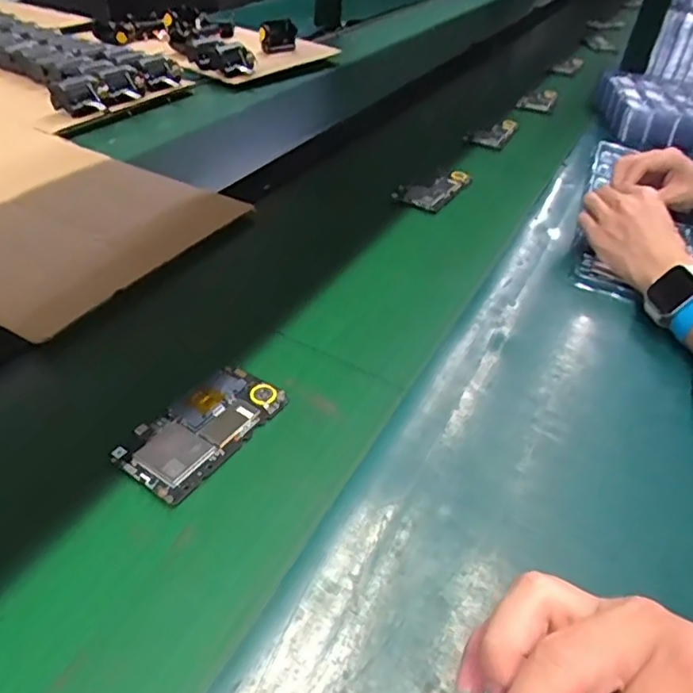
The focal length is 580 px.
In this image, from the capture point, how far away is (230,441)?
420 millimetres

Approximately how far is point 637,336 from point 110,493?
0.473 metres

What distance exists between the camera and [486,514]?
1.291 feet

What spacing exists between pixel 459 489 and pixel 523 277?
11.19 inches

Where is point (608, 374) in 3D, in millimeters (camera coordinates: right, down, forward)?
(229, 25, 503)

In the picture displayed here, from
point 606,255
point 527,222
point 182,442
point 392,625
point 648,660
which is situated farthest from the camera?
point 527,222

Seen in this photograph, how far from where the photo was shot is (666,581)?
376 millimetres

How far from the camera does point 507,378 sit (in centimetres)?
49.5

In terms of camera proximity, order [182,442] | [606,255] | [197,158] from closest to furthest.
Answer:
[182,442]
[606,255]
[197,158]

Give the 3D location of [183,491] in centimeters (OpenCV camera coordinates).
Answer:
(-10.9, 9.7, 38.6)

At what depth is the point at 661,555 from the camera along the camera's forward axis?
1.283 feet

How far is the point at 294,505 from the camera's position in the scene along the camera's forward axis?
1.313 feet

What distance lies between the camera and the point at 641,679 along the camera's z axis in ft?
0.678

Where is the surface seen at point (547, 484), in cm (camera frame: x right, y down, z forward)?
(14.6, 10.0, 41.7)

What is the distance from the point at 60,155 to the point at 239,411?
1.807 feet

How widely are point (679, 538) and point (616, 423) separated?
9.7 centimetres

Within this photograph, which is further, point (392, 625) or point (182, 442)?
point (182, 442)

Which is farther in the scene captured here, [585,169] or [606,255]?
[585,169]

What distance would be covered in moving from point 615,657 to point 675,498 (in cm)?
25.7

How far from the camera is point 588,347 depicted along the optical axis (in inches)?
20.89

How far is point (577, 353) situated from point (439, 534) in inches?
9.35

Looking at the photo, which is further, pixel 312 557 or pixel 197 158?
pixel 197 158

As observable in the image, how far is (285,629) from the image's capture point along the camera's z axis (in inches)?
12.49
